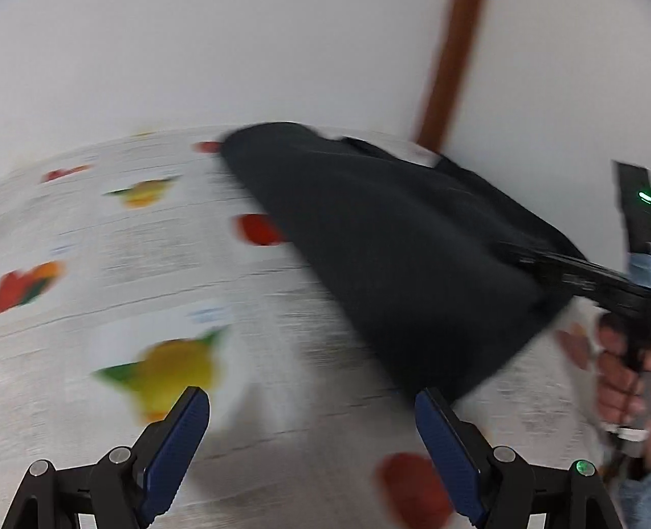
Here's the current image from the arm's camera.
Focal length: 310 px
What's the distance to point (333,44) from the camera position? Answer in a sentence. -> The scene depth at point (333,44) is 485 mm.
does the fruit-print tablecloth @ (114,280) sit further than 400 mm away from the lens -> No
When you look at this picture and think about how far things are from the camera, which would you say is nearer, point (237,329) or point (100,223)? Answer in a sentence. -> From the camera's viewpoint, the closer of point (237,329) and point (100,223) is point (237,329).
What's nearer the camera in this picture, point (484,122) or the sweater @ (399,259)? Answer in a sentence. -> Comparing point (484,122) with the sweater @ (399,259), the nearer to the camera is the sweater @ (399,259).
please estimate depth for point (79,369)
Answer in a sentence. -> Measured from the camera, point (79,369) is 132 mm away.
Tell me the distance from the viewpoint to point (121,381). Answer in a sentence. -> The distance from the camera to point (121,381) is 135 mm.
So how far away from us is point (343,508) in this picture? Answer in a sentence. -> Measured from the camera, point (343,508) is 111 mm away.
